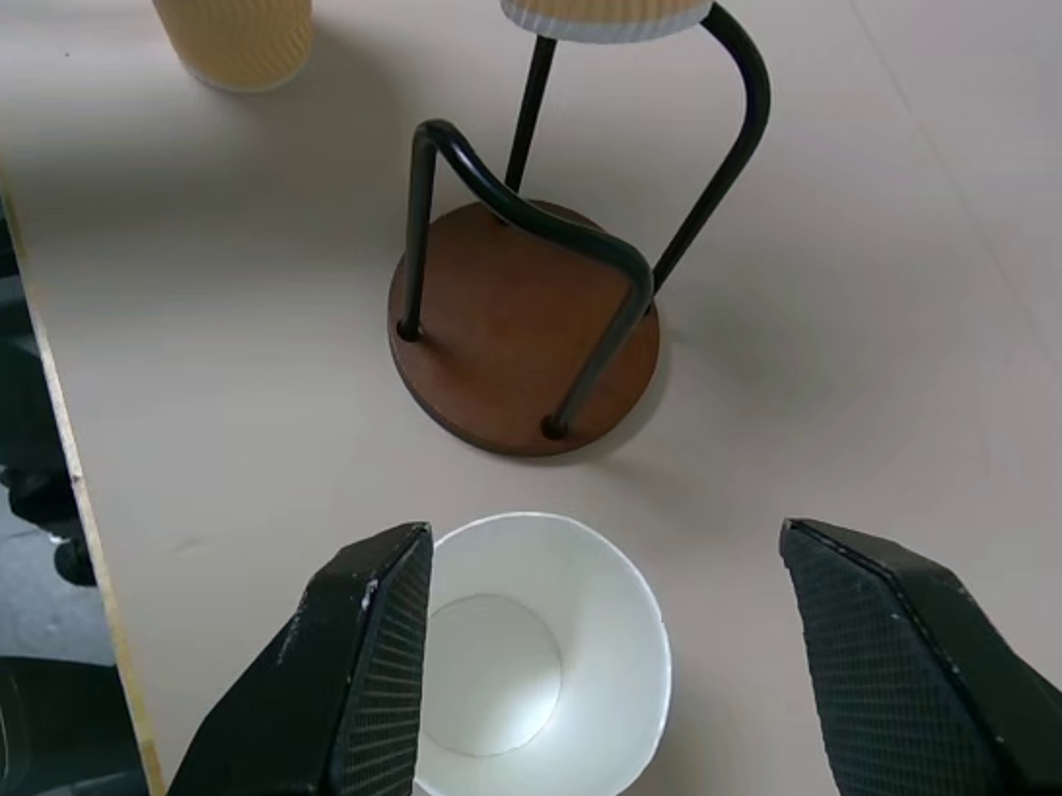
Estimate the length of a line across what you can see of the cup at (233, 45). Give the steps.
Real span ≈ 5.1 cm
Edge pixels: (174, 45), (310, 45)
Span in pixels = 310 − 174 = 136 px
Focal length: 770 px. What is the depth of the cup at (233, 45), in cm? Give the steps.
Distance from the camera = focal length × real span / span in pixels = 770 × 5.1 / 136 = 28.9 cm
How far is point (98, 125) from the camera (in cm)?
29.3
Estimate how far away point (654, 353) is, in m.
0.296
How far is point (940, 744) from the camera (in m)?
0.066
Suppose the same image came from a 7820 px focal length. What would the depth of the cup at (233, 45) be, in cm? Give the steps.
Distance from the camera = focal length × real span / span in pixels = 7820 × 5.1 / 136 = 293.2 cm
